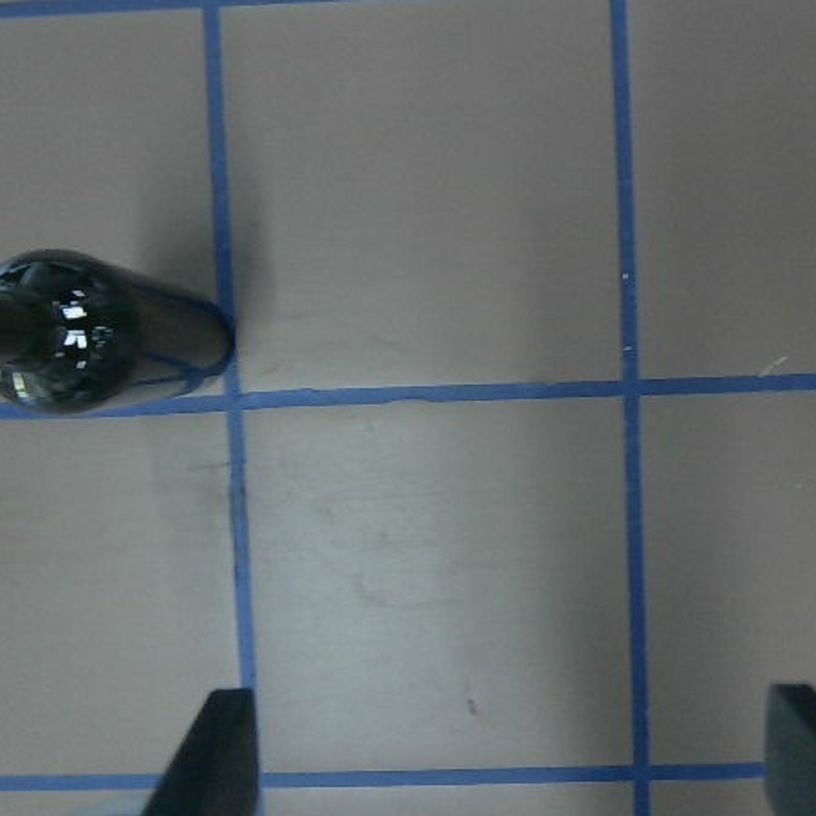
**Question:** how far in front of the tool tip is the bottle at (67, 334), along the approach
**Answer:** ~183 millimeters

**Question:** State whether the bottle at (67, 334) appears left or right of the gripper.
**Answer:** left

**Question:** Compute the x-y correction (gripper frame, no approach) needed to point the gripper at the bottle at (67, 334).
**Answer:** left by 162 millimeters, up by 67 millimeters

